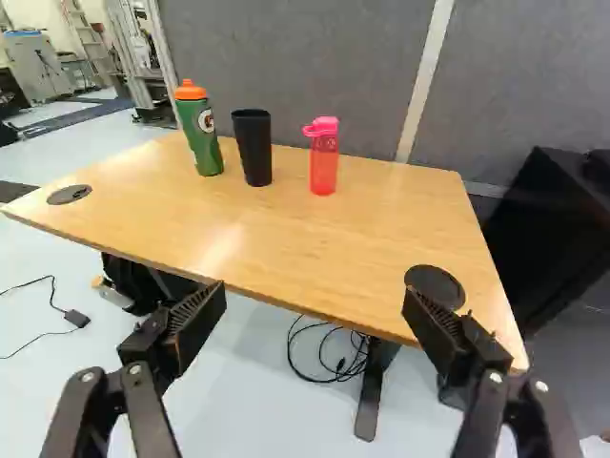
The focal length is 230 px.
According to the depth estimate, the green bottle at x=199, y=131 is 56.4 cm from the camera.
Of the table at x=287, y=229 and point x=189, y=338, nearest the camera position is point x=189, y=338.
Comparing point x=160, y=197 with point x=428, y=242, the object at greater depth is point x=160, y=197.
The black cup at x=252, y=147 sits 53.3 cm from the camera.
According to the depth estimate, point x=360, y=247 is 44.0 cm from the camera.
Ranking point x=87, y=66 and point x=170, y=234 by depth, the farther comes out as point x=87, y=66.
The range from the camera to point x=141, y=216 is 49.8 cm.
